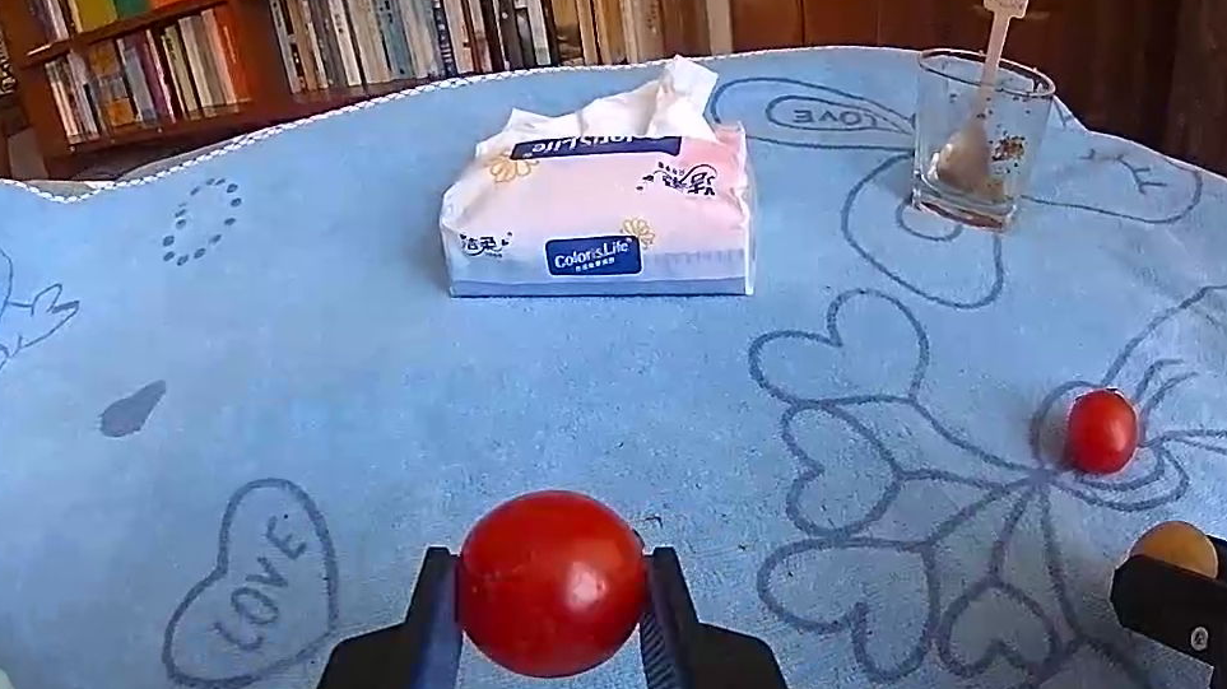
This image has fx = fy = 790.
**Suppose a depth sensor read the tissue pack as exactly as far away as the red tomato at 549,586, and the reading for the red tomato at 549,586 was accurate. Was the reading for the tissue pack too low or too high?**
Too low.

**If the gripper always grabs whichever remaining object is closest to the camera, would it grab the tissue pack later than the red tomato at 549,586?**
Yes.

